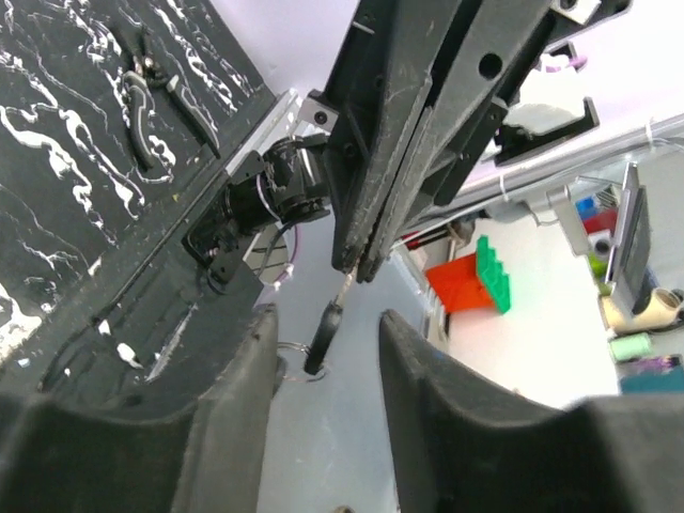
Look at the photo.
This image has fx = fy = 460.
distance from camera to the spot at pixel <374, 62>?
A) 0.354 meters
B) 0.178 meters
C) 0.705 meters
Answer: B
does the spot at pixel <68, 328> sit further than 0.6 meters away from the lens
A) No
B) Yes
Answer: A
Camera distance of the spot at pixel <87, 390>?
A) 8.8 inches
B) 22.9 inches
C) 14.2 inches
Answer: C
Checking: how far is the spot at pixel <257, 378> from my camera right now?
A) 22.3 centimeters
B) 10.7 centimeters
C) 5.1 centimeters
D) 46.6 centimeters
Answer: B
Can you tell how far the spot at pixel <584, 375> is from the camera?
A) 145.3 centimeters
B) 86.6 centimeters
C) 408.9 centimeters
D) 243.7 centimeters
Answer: D
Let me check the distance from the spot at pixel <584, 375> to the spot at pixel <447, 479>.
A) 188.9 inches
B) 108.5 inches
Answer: B
